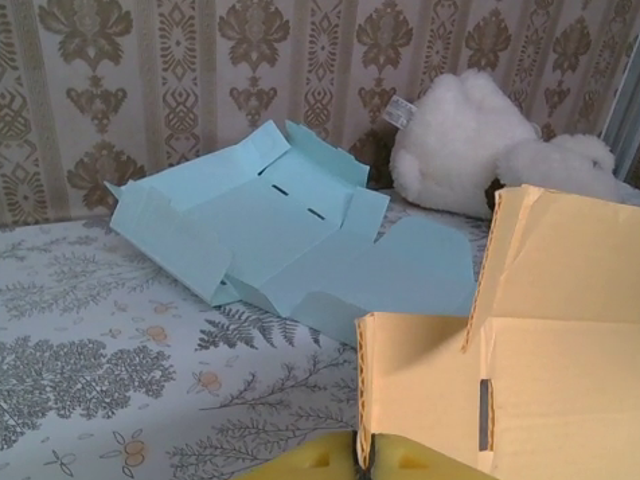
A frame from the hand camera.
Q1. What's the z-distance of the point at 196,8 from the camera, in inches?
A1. 18.7 in

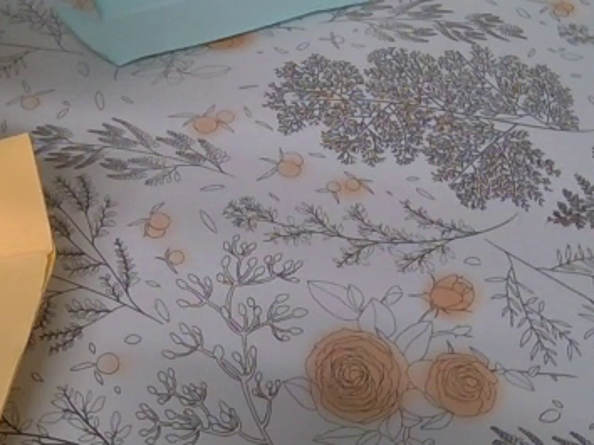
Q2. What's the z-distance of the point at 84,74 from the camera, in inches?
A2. 13.2 in

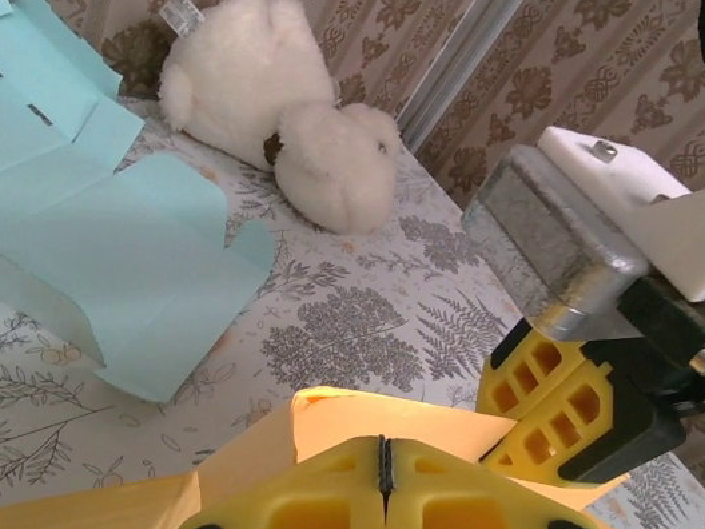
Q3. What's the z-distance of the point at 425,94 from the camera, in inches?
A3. 30.5 in

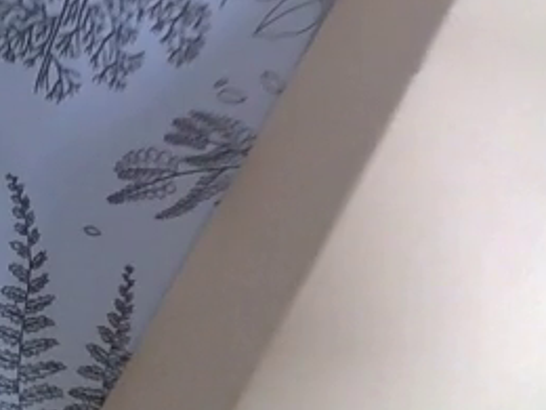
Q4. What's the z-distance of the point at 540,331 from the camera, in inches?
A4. 5.9 in

